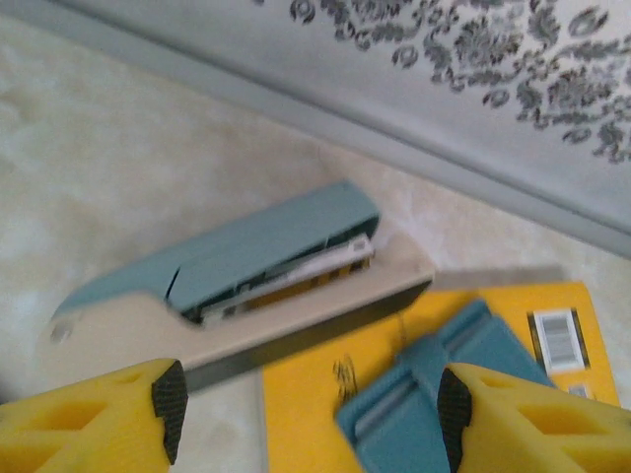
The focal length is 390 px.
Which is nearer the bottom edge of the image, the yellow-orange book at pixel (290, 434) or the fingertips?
the yellow-orange book at pixel (290, 434)
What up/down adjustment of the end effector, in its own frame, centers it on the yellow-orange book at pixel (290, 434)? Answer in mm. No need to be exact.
85 mm down
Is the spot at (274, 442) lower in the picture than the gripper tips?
yes
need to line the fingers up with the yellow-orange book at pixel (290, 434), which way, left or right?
left
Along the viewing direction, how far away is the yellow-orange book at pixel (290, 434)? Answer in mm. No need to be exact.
175 mm
